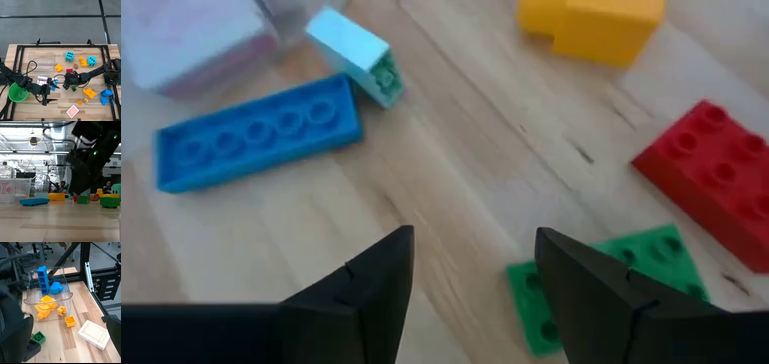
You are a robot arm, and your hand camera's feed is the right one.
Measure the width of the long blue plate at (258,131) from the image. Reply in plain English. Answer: The width across the long blue plate at (258,131) works out to 3.4 centimeters.
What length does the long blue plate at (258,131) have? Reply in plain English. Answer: Measured along its longest side, the long blue plate at (258,131) is about 9.9 centimeters.
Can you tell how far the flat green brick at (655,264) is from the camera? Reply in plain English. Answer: The flat green brick at (655,264) appears at a camera distance of 11.6 centimeters.
